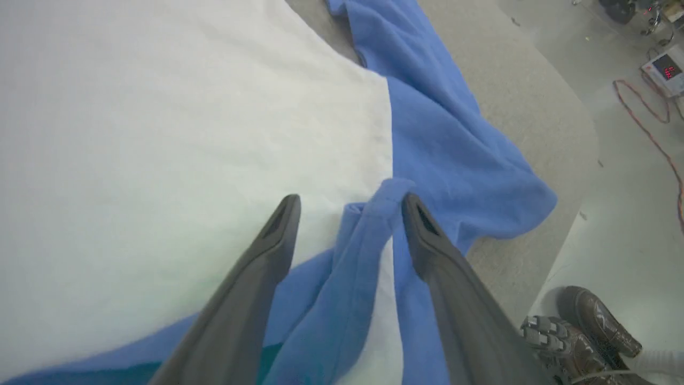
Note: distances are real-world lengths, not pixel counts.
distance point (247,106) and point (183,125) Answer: 1.4 inches.
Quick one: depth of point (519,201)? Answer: 6.8 inches.
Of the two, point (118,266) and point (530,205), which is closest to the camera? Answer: Point (118,266).
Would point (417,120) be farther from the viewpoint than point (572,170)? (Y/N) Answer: N.
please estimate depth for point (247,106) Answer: 5.9 inches.
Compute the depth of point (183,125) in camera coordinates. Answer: 5.3 inches.
